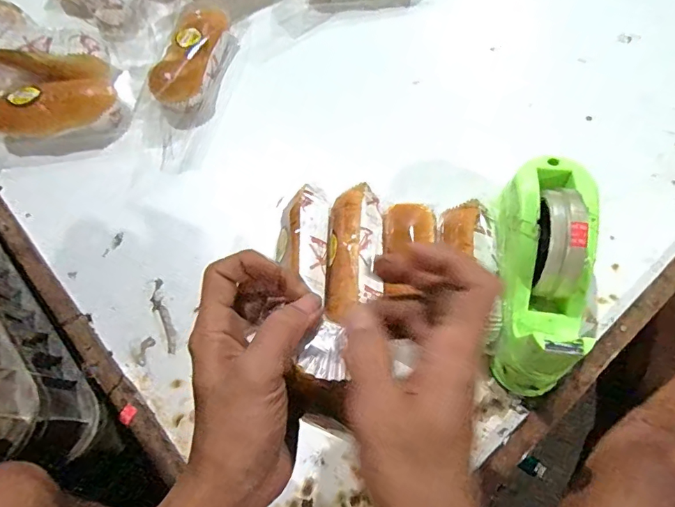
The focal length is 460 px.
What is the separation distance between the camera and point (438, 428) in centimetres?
20.0

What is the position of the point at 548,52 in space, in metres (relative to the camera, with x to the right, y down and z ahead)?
(0.266, -0.252, 0.564)

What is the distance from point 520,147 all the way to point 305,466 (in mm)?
418

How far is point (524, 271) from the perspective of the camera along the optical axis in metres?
0.384

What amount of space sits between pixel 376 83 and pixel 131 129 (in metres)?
0.304

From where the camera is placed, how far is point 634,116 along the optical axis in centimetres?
52.4

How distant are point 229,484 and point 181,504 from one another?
0.092ft

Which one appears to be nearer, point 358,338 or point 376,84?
point 358,338

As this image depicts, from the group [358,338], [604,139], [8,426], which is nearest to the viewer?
[358,338]

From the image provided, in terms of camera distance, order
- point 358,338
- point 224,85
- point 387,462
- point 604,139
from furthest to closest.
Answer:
point 224,85
point 604,139
point 358,338
point 387,462

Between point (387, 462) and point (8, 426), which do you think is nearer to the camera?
point (387, 462)

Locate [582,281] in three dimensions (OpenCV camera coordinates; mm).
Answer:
(205, 23, 371)

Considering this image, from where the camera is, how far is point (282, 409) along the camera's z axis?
0.233m

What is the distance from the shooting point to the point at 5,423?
368 millimetres

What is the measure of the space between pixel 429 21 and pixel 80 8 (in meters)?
0.458

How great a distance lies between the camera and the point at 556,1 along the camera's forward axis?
58.8 cm

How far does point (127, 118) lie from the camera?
1.864ft

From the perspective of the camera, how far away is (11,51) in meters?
0.564

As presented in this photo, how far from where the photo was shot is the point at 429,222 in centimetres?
44.0

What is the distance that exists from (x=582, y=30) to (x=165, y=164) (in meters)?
0.544

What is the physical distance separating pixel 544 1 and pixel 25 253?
70.2 centimetres

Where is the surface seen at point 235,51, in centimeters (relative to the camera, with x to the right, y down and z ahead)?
(-12.8, -25.6, 59.0)
